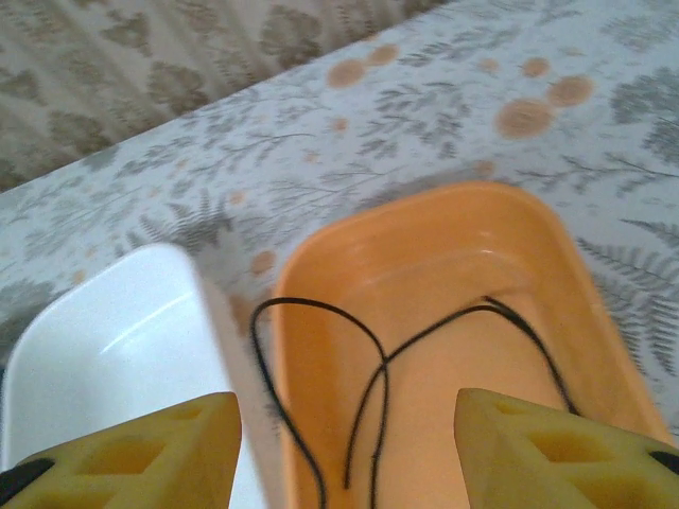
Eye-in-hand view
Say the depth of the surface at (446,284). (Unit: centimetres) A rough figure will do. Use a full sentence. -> From the viewpoint of this photo, the surface at (446,284) is 28cm away.
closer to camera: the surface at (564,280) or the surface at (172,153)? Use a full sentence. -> The surface at (564,280) and the surface at (172,153) differ in depth, and the closer of them is the surface at (564,280).
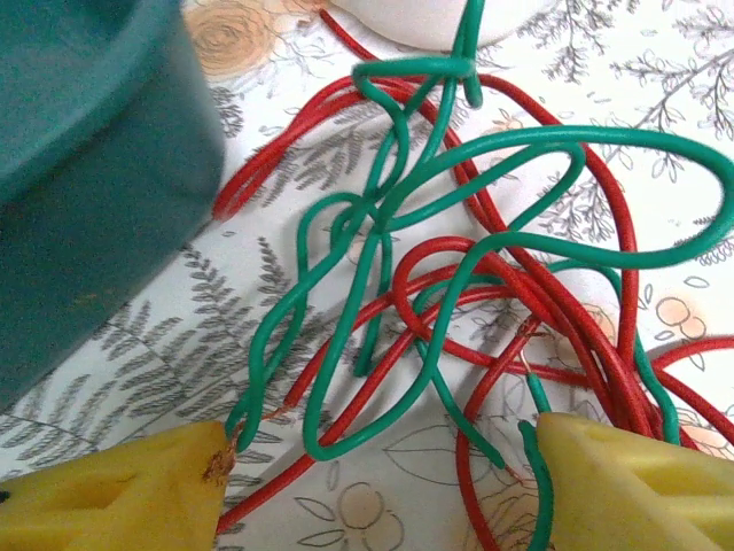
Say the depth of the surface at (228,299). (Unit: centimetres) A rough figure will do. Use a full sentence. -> From the viewpoint of this photo, the surface at (228,299) is 13cm away.
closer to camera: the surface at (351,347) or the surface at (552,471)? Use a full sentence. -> The surface at (351,347) and the surface at (552,471) differ in depth, and the closer of them is the surface at (552,471).
